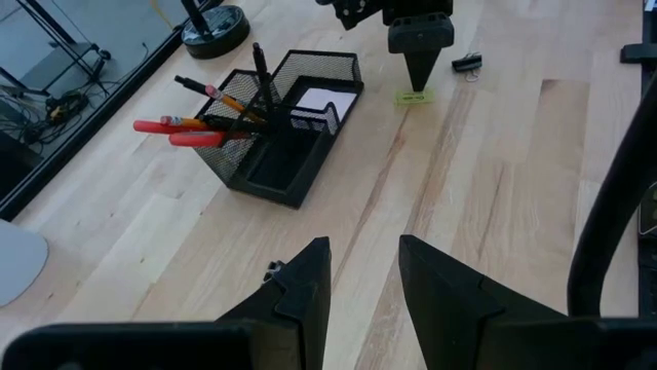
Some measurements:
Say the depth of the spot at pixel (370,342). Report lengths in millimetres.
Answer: 281
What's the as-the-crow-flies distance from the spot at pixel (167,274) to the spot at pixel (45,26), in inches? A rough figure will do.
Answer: 123
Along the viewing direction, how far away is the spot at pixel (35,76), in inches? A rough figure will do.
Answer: 95
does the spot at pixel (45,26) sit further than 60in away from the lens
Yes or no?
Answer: Yes.
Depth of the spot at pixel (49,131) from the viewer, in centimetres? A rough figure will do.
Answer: 222
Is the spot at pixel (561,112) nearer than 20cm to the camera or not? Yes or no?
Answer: No.
